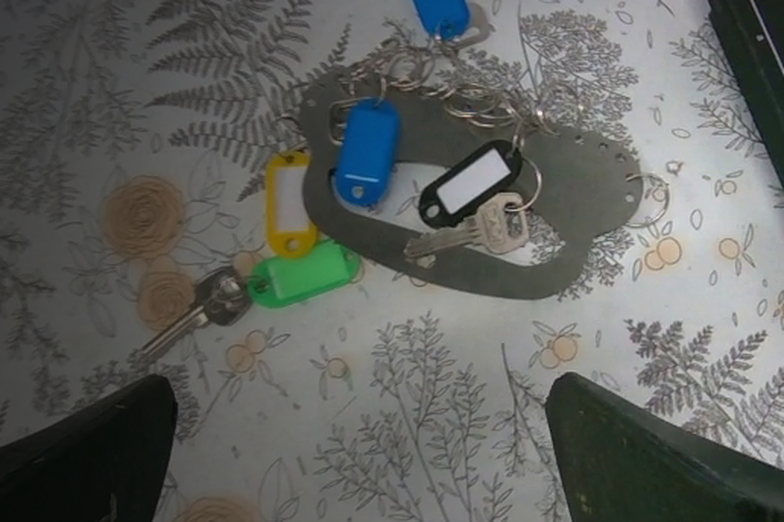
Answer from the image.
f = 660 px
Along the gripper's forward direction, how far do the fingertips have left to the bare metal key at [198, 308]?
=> roughly 10.1 cm
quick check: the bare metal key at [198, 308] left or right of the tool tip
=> left
